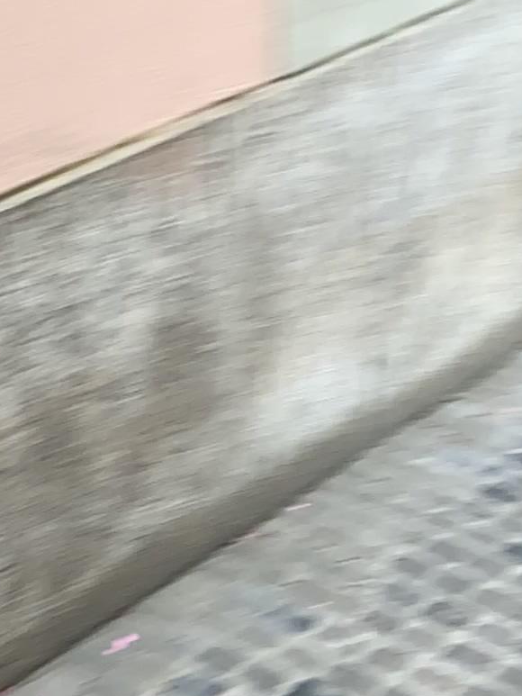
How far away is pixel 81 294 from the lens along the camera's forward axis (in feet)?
8.36

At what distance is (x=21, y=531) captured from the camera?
2515 millimetres

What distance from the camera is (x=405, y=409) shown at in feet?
12.5

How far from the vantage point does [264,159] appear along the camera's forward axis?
2.97m

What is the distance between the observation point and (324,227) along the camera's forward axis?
3.23m

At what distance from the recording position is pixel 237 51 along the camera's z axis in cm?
273

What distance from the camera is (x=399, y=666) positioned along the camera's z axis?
2723 millimetres

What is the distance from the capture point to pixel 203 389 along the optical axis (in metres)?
2.91

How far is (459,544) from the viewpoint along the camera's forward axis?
3.17 m
